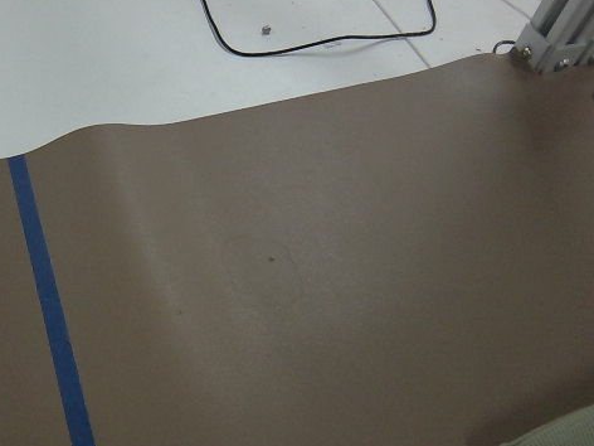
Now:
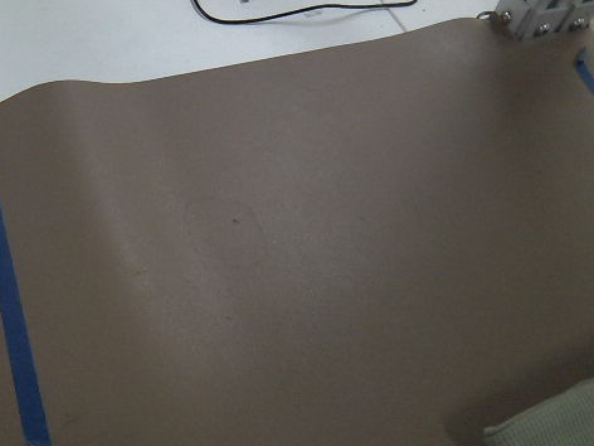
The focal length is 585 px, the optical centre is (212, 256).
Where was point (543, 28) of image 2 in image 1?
[562, 63]
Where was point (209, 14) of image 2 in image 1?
[232, 47]
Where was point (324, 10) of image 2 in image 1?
[343, 41]
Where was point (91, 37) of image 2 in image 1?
[118, 72]
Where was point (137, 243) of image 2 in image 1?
[178, 282]
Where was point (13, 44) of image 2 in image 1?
[44, 81]
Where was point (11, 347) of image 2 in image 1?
[63, 385]
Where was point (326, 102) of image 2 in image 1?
[354, 140]
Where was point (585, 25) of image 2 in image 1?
out of view
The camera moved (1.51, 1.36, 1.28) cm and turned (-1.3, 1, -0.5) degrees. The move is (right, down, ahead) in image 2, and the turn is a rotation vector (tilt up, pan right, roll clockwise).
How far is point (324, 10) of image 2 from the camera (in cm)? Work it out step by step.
In image 1: (343, 41)
Lens distortion: small
With the camera's turn undone = (343, 41) rotated by (1.3, -1, 0.5) degrees = (335, 28)
Shift in y = 28 − 10 = 18 px
Pixels from centre = 28 − 256 = -228 px
Depth = (focal length × move down − pixels from centre × move ahead) ÷ shift = (585 × 1.36 − (-228) × 1.28) ÷ 18 = (795.6 − (-291.84)) ÷ 18 = 1087.44 ÷ 18 = 60.4 cm
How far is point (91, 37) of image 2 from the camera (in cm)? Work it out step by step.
In image 1: (118, 72)
Lens distortion: small
With the camera's turn undone = (118, 72) rotated by (1.3, -1, 0.5) degrees = (108, 56)
Shift in y = 56 − 37 = 19 px
Pixels from centre = 56 − 256 = -200 px
Depth = (focal length × move down − pixels from centre × move ahead) ÷ shift = (585 × 1.36 − (-200) × 1.28) ÷ 19 = (795.6 − (-256)) ÷ 19 = 1051.6 ÷ 19 = 55.3 cm
